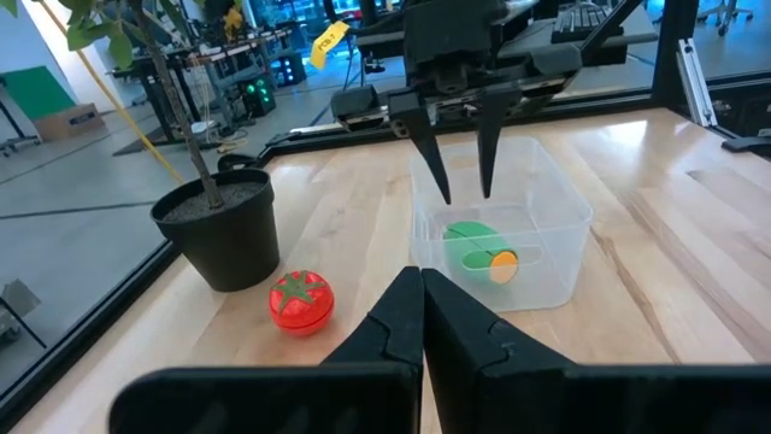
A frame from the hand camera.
Prompt: Would a line sliding down from the top of the photo reach the potted plant before the red tomato at (299,299)?
Response: yes

Prompt: Which way does the potted plant travel if it's shoved inward, toward the photo's middle, right or left?
Response: right

Prompt: If a tag for the gripper must sit beside it facing the potted plant, should it go on the gripper's left or right side?
Response: left

Prompt: In a coordinate system for this image where y increases upward, would the red tomato at (299,299) get a higher y value than the potted plant?
Response: no

